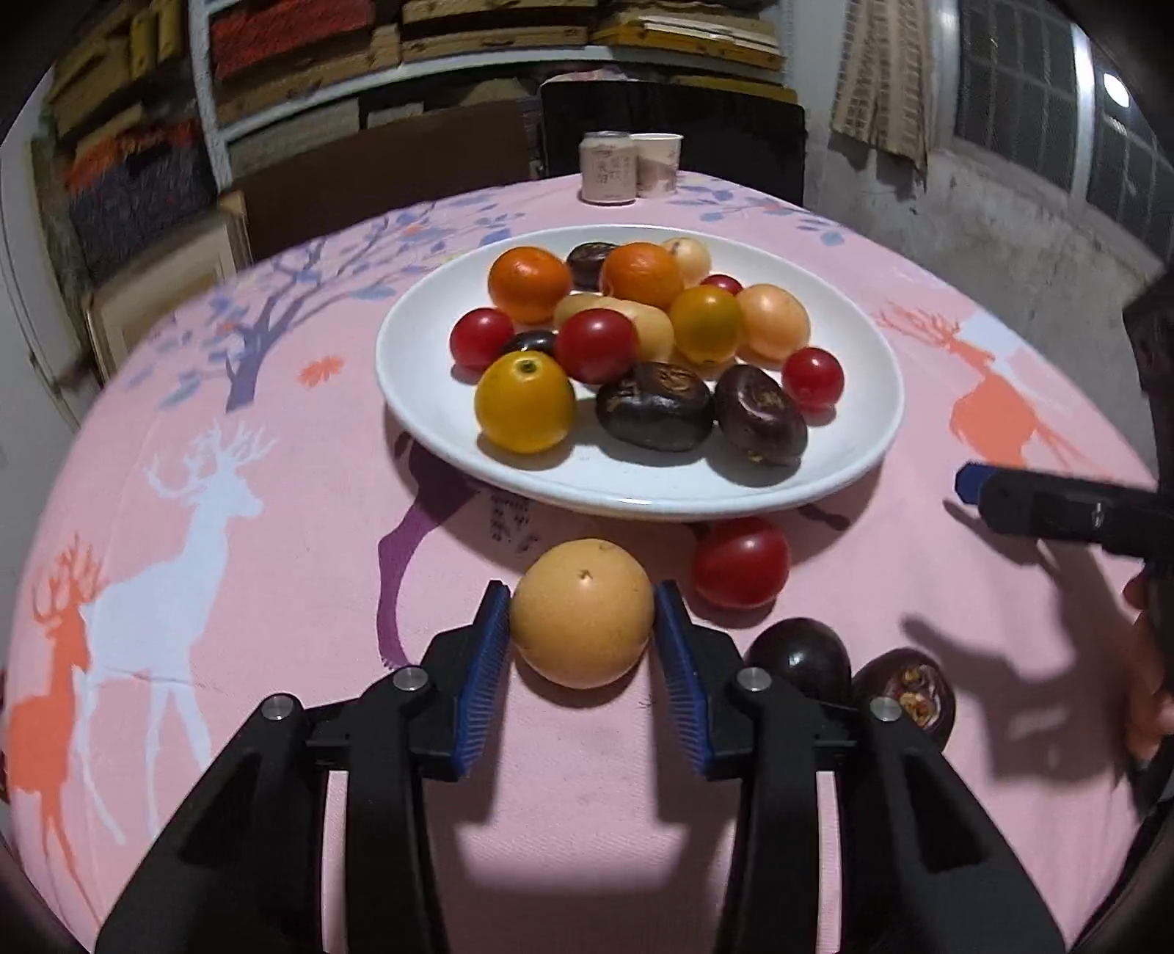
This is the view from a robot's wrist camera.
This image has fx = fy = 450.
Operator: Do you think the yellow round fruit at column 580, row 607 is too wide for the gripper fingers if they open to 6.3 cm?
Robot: no
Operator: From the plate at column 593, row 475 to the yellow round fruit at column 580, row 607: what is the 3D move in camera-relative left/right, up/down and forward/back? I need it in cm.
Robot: left: 0.5 cm; down: 3.3 cm; back: 5.9 cm
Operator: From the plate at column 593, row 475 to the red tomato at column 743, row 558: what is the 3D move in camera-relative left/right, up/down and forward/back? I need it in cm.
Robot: right: 4.2 cm; down: 2.5 cm; back: 4.1 cm
